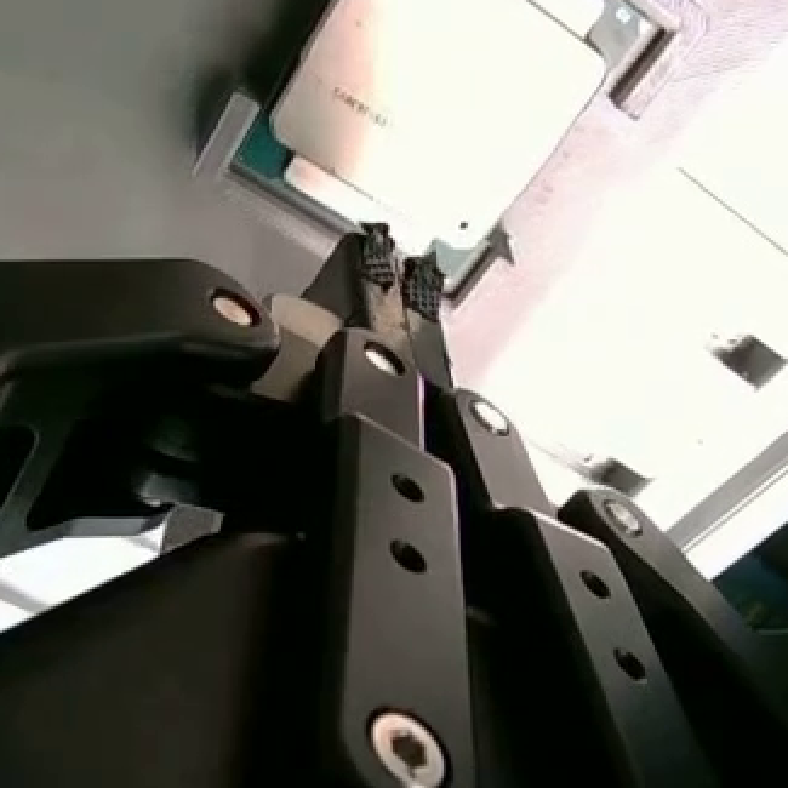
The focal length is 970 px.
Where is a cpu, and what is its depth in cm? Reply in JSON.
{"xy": [457, 88], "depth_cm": 15.4}
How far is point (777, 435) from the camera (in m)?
0.22
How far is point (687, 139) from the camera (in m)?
0.17
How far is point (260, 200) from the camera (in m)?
0.17
